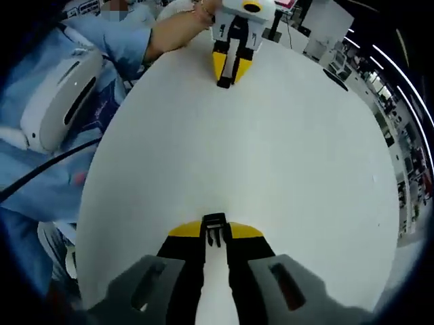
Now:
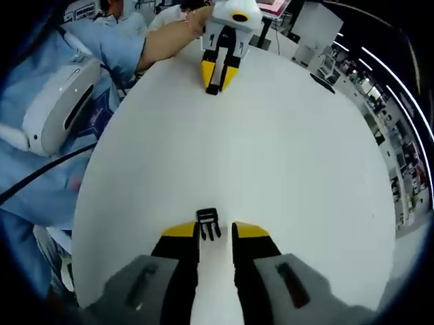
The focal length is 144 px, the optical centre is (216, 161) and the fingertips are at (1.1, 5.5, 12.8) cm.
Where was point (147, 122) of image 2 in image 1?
[153, 116]
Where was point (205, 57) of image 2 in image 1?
[216, 48]
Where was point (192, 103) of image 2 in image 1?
[202, 97]
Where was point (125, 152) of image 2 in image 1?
[130, 148]
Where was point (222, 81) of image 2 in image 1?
[234, 74]
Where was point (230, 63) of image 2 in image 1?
[243, 55]
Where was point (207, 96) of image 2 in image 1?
[218, 89]
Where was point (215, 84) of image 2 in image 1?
[226, 77]
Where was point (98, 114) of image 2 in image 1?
[103, 107]
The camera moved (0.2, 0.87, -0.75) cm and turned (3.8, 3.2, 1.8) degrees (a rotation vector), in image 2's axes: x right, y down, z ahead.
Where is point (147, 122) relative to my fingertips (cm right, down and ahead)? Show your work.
In image 1: (153, 116)
Lens distortion: too large to triangulate
Estimated depth ≈ 17.4 cm
Right of the camera ≈ -9.4 cm
Down from the camera ≈ -5.4 cm
Offset = (right, down, depth) - fingertips = (-9.4, -5.4, 17.4) - (1.1, 5.5, 12.8) = (-10.5, -10.9, 4.6) cm
If I closed now, would that point be between the fingertips? no
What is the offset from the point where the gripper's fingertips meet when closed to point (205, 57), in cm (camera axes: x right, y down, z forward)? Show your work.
In image 1: (216, 48)
Lens distortion: too large to triangulate
Estimated depth ≈ 18.4 cm
Right of the camera ≈ -1.7 cm
Down from the camera ≈ -16.7 cm
Offset = (right, down, depth) - fingertips = (-1.7, -16.7, 18.4) - (1.1, 5.5, 12.8) = (-2.8, -22.2, 5.6) cm
If I closed now, would that point be between the fingertips? no
